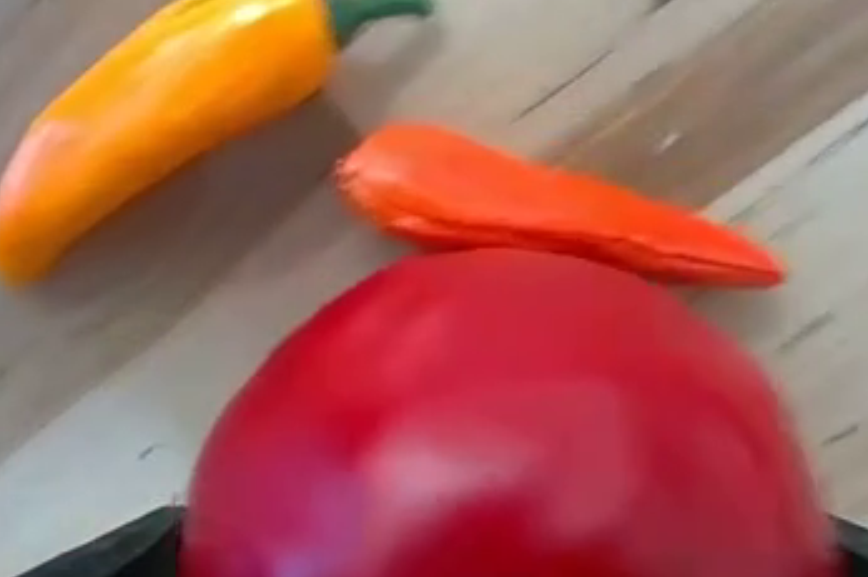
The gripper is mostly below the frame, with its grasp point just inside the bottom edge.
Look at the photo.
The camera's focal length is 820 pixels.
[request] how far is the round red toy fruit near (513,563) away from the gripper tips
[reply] The round red toy fruit near (513,563) sits 1.4 inches from the gripper's fingertips.
